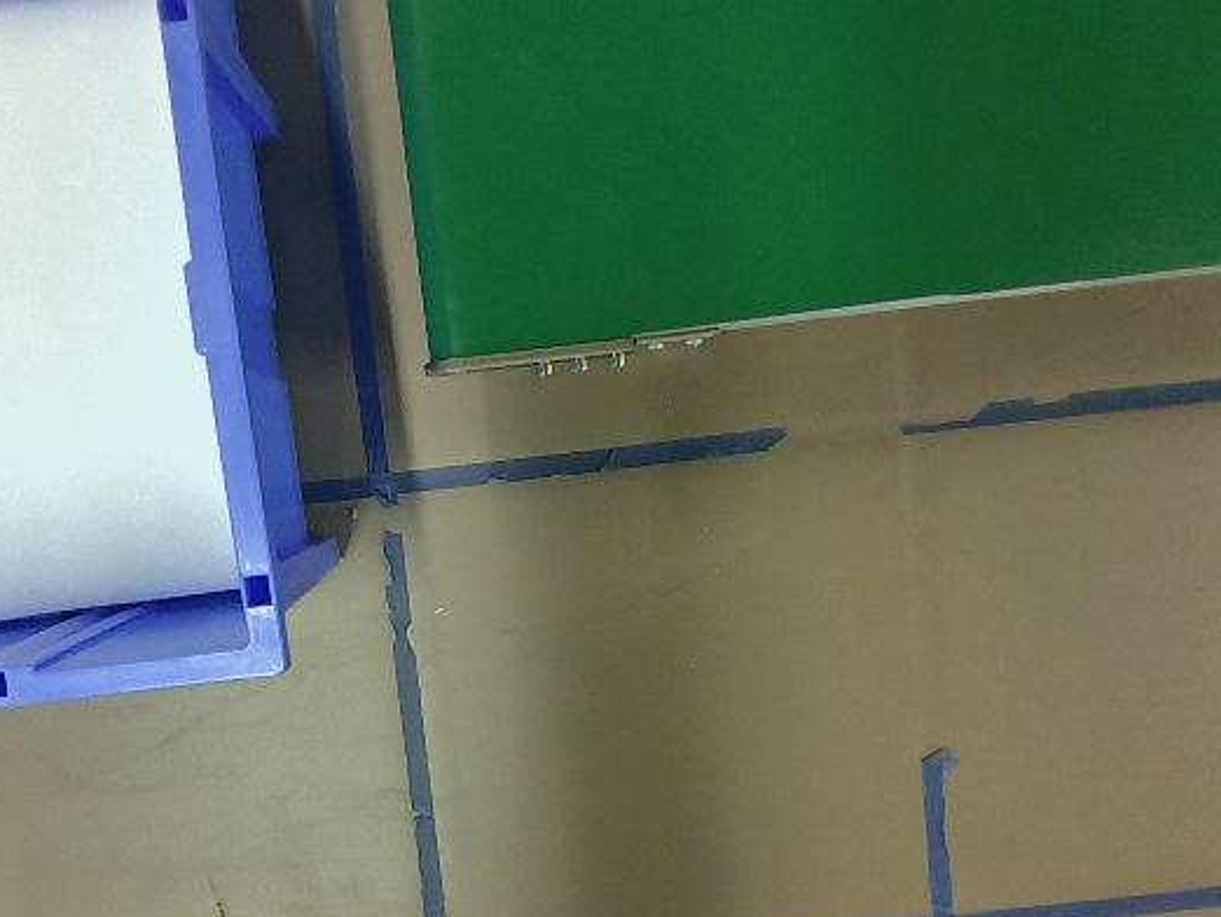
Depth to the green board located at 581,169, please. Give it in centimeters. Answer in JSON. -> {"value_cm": 41}
